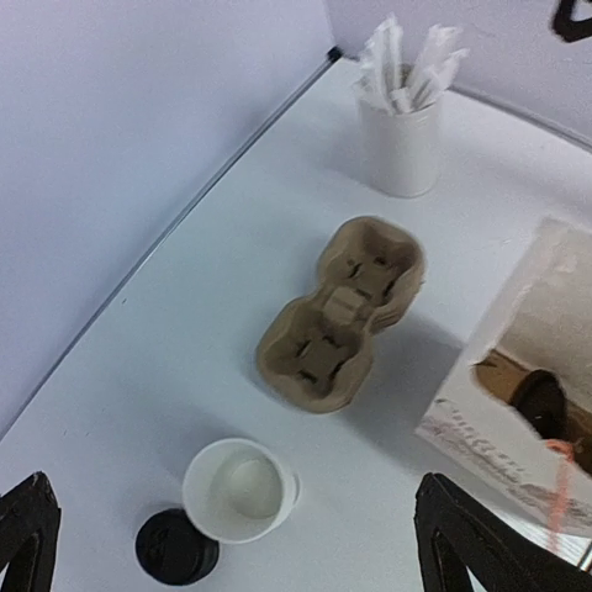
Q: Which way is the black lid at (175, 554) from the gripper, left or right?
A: Left
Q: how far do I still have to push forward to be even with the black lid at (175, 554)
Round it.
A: About 7 in
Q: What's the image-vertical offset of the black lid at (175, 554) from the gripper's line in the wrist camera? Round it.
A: Down by 13 in
